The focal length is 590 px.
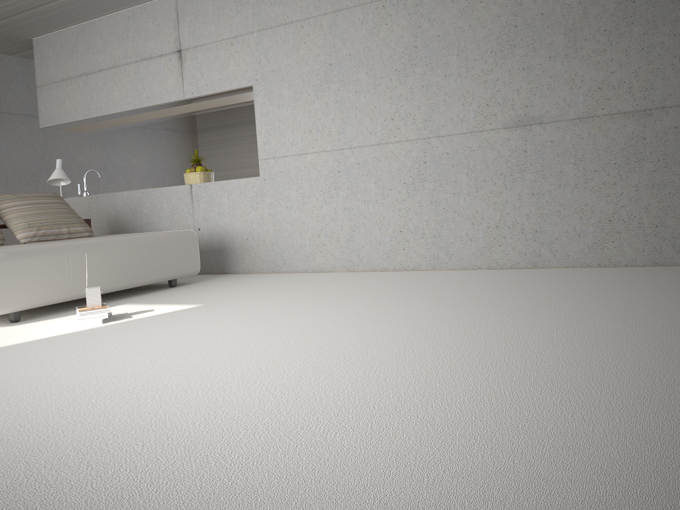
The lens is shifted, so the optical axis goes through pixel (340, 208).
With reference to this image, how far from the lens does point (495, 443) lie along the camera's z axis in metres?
1.52

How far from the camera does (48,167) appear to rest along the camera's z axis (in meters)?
8.79

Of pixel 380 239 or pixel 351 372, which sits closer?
pixel 351 372

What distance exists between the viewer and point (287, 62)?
5900mm

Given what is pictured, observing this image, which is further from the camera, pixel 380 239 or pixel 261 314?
pixel 380 239

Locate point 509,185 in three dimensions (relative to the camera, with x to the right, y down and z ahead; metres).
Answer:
(1.42, -0.19, 4.93)

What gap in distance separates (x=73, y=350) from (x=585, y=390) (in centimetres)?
247

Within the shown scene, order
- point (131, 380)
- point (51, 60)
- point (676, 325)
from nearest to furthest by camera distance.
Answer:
point (131, 380), point (676, 325), point (51, 60)

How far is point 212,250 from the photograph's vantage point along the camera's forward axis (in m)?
6.45

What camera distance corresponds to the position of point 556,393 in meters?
1.85

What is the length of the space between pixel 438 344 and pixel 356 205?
3093 millimetres

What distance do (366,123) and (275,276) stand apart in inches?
68.1

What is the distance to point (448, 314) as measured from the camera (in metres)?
3.24

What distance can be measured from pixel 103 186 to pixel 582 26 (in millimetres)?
7750

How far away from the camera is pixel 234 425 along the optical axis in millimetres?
1794

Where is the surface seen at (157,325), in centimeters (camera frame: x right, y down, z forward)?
(-112, 72, 361)

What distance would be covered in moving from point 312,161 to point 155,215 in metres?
2.19

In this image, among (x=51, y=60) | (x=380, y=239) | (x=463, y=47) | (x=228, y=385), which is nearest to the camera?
(x=228, y=385)

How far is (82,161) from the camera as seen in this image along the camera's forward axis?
30.6 ft

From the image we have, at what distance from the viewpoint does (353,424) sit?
1729 millimetres

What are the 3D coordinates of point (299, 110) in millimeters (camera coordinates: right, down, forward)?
(-401, -973, 5859)

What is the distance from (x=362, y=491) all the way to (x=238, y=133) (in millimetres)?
10371

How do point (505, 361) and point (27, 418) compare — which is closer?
point (27, 418)
